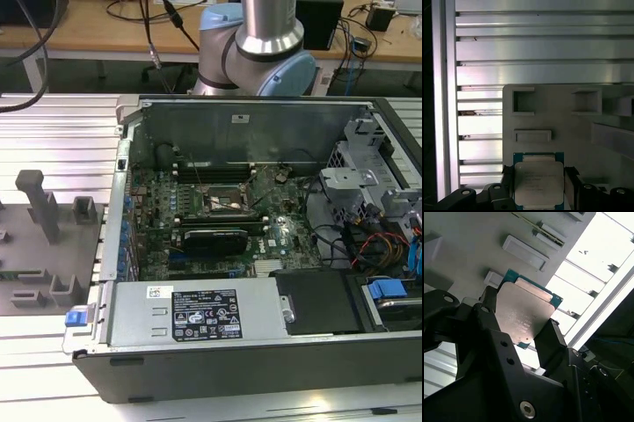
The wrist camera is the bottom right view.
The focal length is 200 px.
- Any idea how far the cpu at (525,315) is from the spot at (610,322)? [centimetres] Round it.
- approx. 123 cm
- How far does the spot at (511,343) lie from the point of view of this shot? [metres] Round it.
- approx. 0.09 m
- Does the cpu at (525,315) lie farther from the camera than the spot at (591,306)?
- no
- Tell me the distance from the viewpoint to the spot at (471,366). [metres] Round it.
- approx. 0.09 m
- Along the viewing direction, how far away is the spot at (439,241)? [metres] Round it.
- approx. 0.23 m
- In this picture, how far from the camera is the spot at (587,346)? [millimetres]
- approx. 1339 mm
